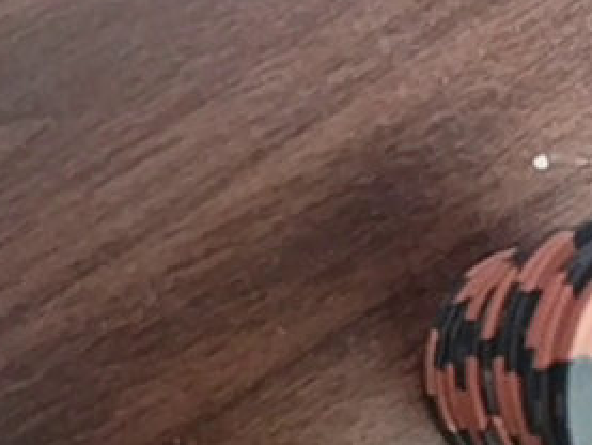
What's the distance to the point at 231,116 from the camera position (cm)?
I'd say 11.8 cm.
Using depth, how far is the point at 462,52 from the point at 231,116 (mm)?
~43 mm
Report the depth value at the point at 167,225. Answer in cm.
11.4 cm from the camera.
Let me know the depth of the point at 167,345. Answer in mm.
The depth is 111 mm.
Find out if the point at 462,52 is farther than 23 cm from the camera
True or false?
False
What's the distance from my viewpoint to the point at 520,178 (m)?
Depth: 0.122 m.
